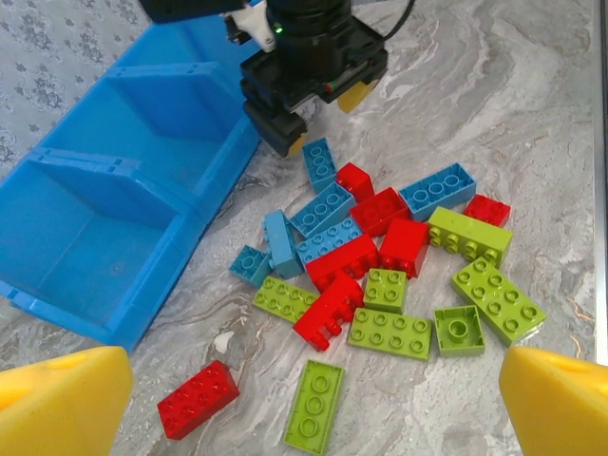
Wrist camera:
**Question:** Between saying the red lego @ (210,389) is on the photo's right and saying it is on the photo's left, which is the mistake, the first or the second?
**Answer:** the first

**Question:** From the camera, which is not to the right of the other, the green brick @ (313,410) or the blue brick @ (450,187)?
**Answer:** the green brick

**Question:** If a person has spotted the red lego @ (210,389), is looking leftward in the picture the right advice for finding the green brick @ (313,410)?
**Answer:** no

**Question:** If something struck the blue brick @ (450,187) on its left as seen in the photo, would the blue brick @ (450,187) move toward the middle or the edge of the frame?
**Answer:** the edge

